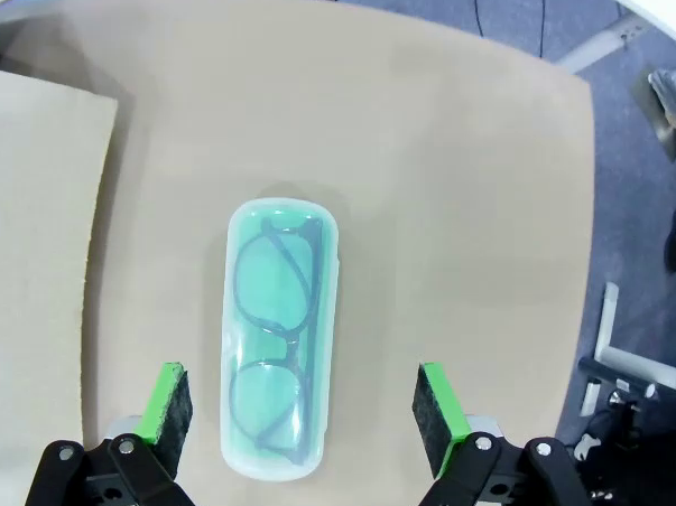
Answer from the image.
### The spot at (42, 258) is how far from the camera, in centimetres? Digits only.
18.3

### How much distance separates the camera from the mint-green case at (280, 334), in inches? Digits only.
8.6

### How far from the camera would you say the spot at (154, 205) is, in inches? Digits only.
8.9

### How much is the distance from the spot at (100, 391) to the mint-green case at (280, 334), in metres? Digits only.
0.133

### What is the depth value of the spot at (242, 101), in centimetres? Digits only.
23.3

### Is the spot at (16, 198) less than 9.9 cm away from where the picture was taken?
nope

